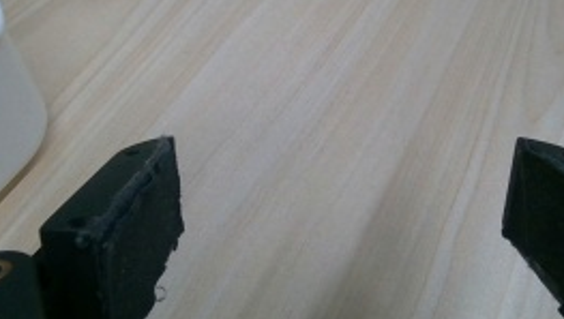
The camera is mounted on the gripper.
Between the point at column 309, row 187 and the point at column 97, row 52, the object deeper in the scene is the point at column 97, row 52.
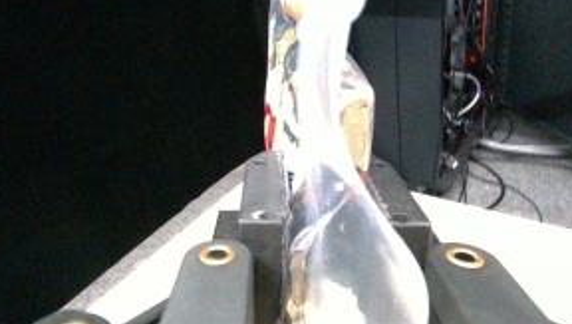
Between the point at column 257, row 241 and the point at column 241, row 110, the object deeper in the scene is the point at column 241, row 110.
